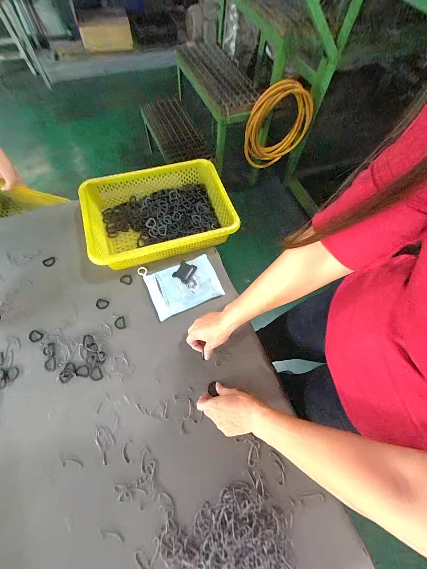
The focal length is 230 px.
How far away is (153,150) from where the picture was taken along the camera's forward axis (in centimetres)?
184.8

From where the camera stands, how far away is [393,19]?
4.649 feet

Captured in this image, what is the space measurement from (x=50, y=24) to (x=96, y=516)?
9.352 feet

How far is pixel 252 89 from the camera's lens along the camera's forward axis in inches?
50.30

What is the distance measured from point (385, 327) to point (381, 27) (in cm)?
213.5

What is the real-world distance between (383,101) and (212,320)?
2524 millimetres

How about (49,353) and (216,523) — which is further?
(49,353)

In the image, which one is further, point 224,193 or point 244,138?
point 244,138

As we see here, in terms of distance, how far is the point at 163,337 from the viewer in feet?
1.73

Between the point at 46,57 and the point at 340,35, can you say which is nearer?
the point at 340,35

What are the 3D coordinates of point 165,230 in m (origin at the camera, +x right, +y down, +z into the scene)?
(-0.131, -0.147, 0.637)

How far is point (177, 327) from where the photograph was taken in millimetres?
540

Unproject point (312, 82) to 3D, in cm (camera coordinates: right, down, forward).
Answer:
(52.5, -107.6, 124.8)

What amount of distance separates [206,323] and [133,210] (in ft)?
1.34

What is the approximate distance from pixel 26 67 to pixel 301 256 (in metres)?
2.78

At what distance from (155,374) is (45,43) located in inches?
107.98

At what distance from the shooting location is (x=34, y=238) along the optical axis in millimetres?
615

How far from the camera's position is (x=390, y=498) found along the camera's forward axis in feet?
0.66

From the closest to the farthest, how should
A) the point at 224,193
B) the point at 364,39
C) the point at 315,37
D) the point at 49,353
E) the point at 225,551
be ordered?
the point at 225,551
the point at 49,353
the point at 224,193
the point at 315,37
the point at 364,39

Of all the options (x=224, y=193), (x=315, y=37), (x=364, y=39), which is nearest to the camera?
(x=224, y=193)

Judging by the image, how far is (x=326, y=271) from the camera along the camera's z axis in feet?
1.03

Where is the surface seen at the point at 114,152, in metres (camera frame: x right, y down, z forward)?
(-0.757, -1.012, 1.793)

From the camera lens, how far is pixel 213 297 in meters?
0.56
